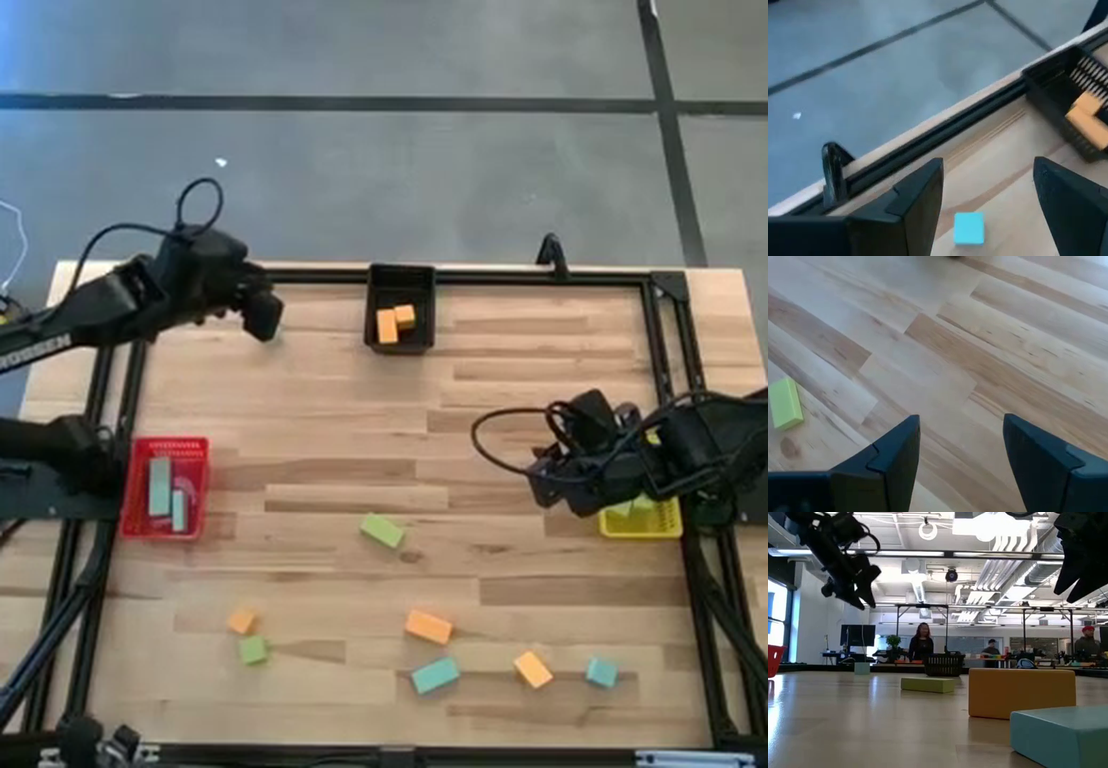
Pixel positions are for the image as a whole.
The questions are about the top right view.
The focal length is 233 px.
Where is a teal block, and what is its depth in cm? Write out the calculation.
Position in the image: (969, 229)
Opposite edges: (953, 228), (985, 228)
Span in pixels = 985 - 953 = 32 px
Real span ≈ 3.2 cm
Distance from the camera = focal length · real span / span in pixels = 233 · 3.2 / 32 = 23.3 cm
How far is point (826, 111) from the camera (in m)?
1.407
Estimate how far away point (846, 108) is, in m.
1.421
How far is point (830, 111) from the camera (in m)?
1.408
